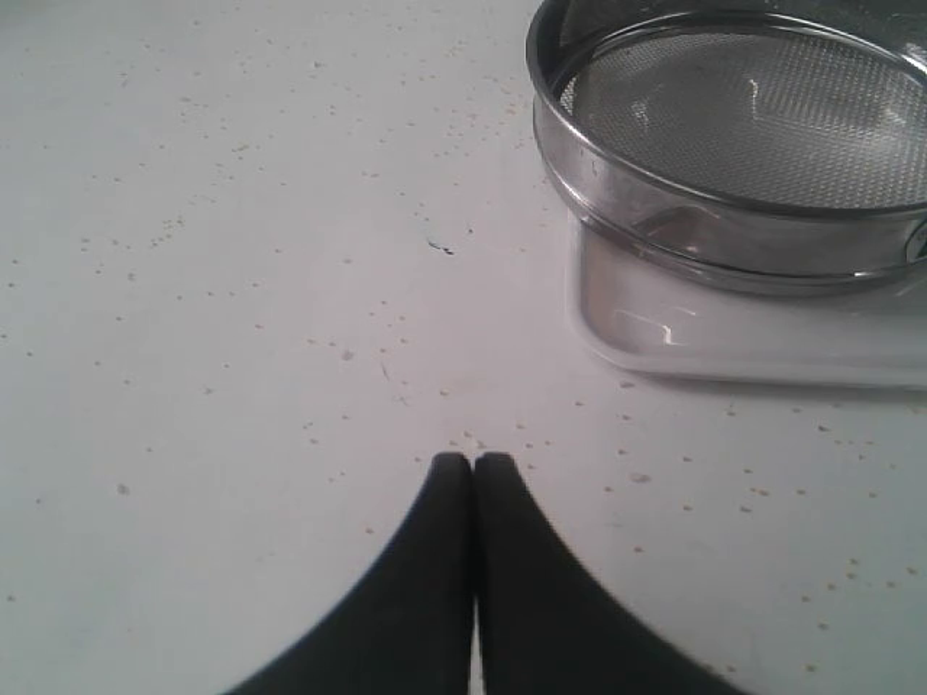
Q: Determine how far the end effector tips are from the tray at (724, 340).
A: 0.184 m, roughly.
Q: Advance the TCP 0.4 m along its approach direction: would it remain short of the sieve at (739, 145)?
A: no
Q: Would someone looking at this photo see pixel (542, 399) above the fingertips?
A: Yes.
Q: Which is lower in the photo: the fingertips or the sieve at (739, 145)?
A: The fingertips are lower in the photo.
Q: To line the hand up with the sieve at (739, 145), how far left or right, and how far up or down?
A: It needs 0.124 m to the right and 0.030 m up.
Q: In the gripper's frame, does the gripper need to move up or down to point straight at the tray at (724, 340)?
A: For pointing at the tray at (724, 340), the required vertical shift in gripper coordinates is down.
